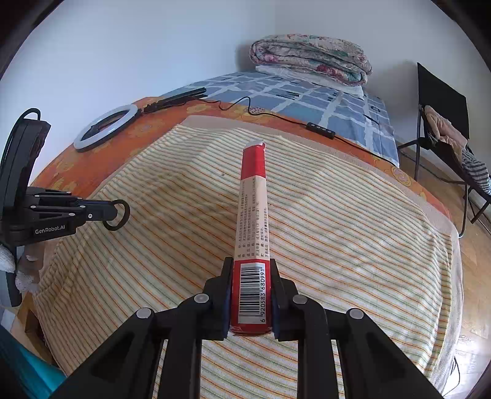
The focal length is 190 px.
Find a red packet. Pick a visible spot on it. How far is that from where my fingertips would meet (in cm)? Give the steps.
Where the fingertips would meet: pixel (248, 265), depth ≈ 12.9 cm
Red packet: pixel (251, 279), depth ≈ 9.0 cm
Ahead = object depth - fingertip depth = 9.0 - 12.9 = -3.9 cm
Right of the fingertips ≈ 0.1 cm
Down from the fingertips ≈ -0.4 cm
Total distance = sqrt(ahead^2 + right^2 + down^2) = sqrt((-3.9)^2 + 0.1^2 + (-0.4)^2) = 3.9 cm
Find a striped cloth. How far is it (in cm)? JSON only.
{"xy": [352, 241], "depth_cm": 19.4}
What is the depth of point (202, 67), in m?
0.807
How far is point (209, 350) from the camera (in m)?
0.129
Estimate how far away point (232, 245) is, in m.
0.193
